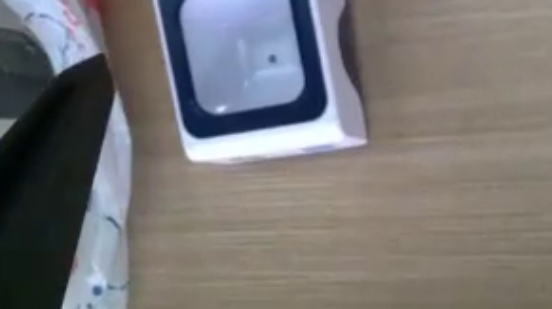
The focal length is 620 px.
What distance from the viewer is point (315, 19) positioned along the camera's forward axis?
0.316 metres

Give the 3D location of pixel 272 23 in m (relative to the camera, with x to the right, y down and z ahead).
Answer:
(-0.002, -0.069, 0.321)

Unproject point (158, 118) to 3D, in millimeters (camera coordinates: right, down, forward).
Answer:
(-77, -25, 415)

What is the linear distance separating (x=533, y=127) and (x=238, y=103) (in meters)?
0.160

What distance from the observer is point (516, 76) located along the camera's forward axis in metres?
0.333

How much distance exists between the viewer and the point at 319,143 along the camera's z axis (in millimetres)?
328

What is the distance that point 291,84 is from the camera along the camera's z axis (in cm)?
32.1

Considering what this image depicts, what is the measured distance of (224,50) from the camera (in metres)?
0.329

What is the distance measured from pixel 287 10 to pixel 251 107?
0.054 meters

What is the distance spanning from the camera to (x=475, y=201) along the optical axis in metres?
0.342

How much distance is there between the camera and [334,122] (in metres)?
0.317

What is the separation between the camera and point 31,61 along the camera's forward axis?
42.6cm

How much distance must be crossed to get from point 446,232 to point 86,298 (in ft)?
0.737

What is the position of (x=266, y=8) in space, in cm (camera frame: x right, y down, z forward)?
(-0.5, -7.7, 32.1)

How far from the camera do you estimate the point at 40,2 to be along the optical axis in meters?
0.373

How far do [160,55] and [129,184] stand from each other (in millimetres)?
88

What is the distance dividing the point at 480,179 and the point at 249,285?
6.06 inches

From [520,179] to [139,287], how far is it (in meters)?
0.249
